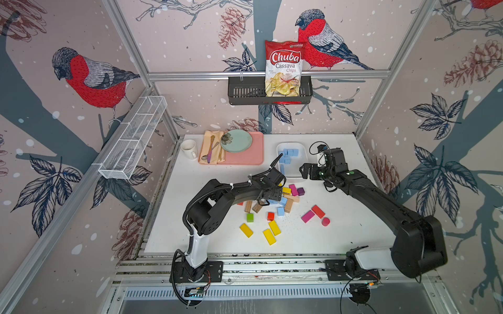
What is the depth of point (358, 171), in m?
0.63
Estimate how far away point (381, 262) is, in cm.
54.2
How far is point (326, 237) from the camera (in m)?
0.85
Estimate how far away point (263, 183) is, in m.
0.72
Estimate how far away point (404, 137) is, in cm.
87.5
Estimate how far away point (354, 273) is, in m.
0.67
